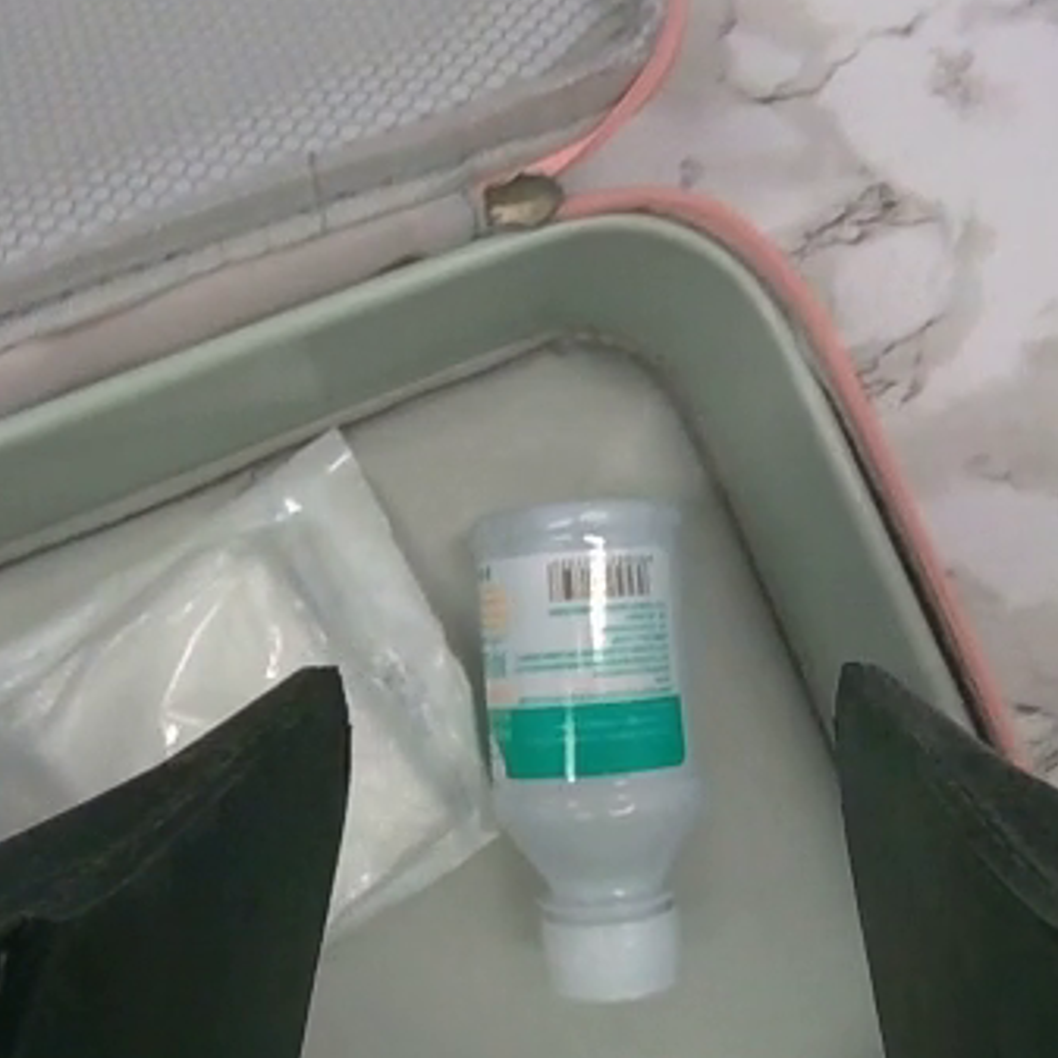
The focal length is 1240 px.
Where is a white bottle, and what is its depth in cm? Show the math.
Location: (579, 613)
Edge pixels: (571, 503), (616, 1000)
Apparent span = sqrt((616 - 571)**2 + (1000 - 503)**2) = 499 px
Physical span ~ 10.1 cm
Distance from the camera = focal length * physical span / apparent span = 1240 * 10.1 / 499 = 25.1 cm
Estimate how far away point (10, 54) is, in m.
0.234
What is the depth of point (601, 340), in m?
0.299
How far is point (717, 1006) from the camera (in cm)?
28.5
